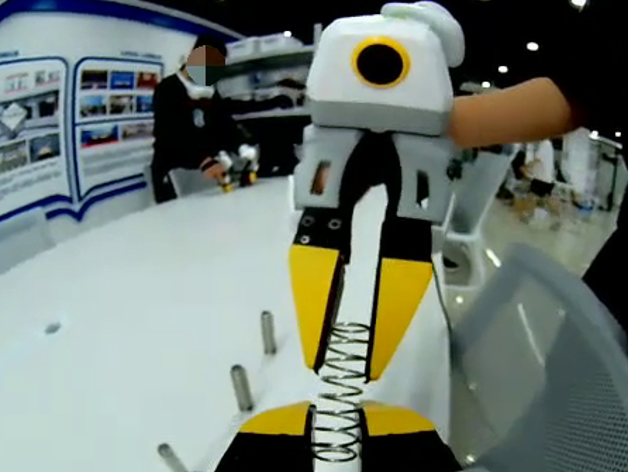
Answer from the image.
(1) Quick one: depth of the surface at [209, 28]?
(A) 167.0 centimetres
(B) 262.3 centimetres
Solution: B
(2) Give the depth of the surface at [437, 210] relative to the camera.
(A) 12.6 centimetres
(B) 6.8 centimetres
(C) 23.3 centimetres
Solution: A
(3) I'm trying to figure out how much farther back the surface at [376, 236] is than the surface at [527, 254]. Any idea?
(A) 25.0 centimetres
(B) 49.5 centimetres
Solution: B
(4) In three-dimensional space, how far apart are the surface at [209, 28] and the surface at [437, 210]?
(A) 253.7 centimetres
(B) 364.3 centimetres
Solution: B
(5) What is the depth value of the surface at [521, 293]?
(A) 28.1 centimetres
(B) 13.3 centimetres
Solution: A
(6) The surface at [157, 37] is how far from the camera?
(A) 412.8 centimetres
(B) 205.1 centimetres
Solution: B
